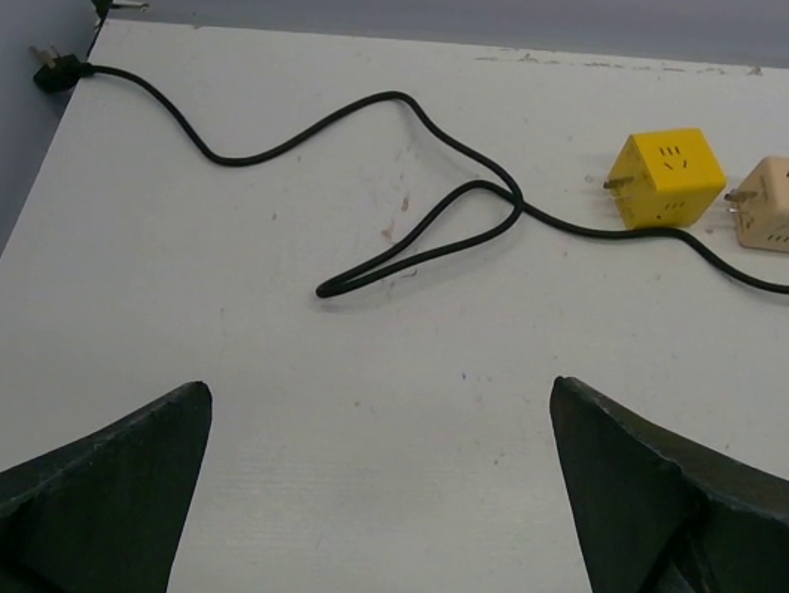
distance left right from fingers to the yellow charger?
Options: left: 19.7 cm | right: 19.7 cm
-> right: 19.7 cm
For this image, determine the depth of the yellow charger.
Options: 66.2 cm | 43.1 cm | 156.1 cm | 101.6 cm
-> 43.1 cm
